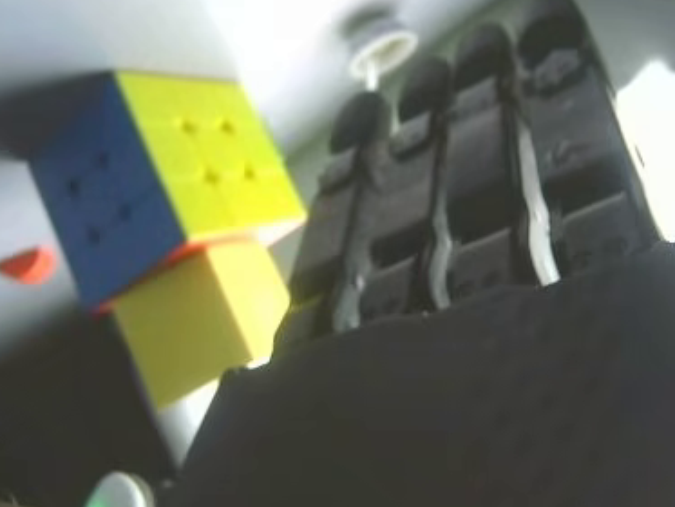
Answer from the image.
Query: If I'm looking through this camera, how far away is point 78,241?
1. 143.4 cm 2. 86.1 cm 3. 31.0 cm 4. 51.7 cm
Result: 3
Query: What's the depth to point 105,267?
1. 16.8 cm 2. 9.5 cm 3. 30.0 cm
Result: 3
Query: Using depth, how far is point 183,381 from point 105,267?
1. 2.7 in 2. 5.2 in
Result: 1
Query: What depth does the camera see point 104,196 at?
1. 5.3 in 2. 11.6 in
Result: 2
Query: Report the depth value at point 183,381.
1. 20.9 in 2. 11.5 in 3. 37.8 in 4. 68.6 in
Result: 2
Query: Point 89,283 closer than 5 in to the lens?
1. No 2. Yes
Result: 1
